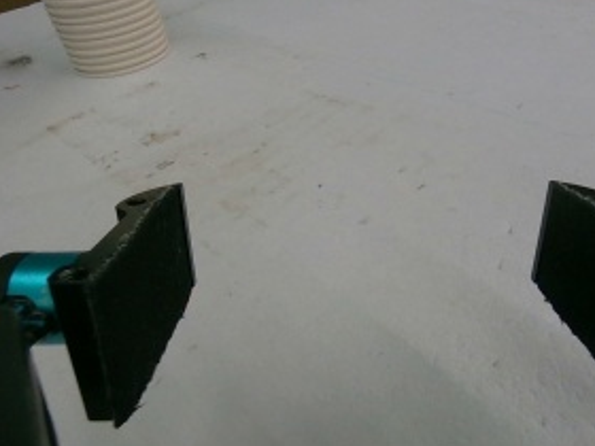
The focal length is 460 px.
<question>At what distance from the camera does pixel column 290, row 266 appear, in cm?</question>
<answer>17.2</answer>
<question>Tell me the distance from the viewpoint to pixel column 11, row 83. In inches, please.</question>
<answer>13.9</answer>
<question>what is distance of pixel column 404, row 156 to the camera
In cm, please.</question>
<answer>21.6</answer>
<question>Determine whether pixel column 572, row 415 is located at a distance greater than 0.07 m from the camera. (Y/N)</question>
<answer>Y</answer>
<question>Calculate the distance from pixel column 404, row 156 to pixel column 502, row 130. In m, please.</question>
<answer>0.052</answer>
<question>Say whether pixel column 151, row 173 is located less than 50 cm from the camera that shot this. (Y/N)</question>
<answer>Y</answer>
